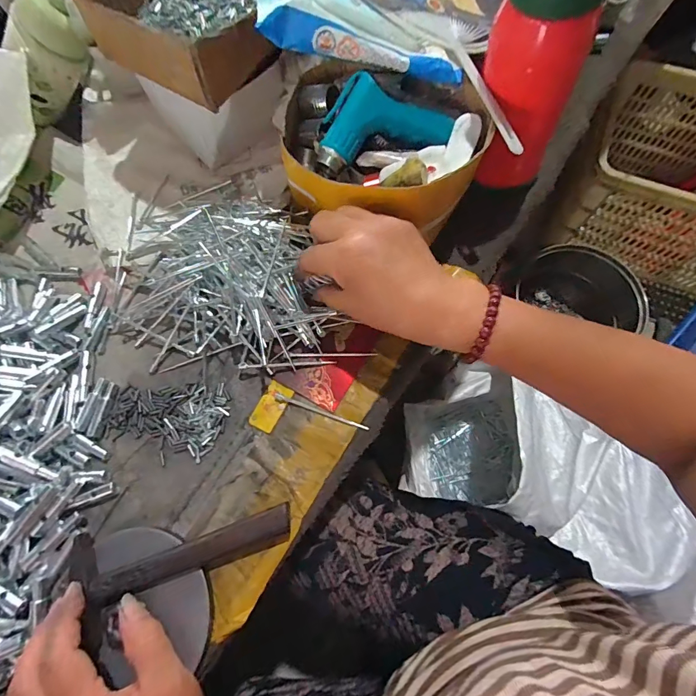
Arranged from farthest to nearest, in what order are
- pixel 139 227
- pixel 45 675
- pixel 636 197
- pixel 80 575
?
pixel 636 197, pixel 139 227, pixel 80 575, pixel 45 675

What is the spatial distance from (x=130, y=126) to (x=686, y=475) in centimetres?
67.1

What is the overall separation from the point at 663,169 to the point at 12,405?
171.7 cm

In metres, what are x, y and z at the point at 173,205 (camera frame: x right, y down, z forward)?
(-0.201, -0.165, 0.445)

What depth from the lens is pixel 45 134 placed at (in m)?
0.467

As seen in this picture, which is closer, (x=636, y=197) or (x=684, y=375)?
(x=684, y=375)

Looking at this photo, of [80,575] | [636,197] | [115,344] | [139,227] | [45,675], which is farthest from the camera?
[636,197]

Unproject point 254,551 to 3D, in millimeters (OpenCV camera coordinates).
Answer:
(-75, 163, 308)

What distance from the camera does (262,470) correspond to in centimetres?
33.2

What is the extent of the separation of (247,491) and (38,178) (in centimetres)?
45.0

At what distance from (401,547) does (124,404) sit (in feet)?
1.003

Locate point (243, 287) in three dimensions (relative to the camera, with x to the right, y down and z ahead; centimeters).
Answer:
(-9.4, -5.5, 34.7)

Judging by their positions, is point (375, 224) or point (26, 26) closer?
point (375, 224)

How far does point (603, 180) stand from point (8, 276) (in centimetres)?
108.5

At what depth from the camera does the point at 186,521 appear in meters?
0.327

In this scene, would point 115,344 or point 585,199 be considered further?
point 585,199

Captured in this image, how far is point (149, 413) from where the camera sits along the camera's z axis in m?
0.358

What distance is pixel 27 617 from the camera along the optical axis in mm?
301

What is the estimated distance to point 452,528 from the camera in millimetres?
421

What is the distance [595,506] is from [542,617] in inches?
18.14

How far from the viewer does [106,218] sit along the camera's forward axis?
1.425ft

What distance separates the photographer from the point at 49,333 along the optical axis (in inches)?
15.09

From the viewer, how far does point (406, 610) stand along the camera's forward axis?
37.7cm
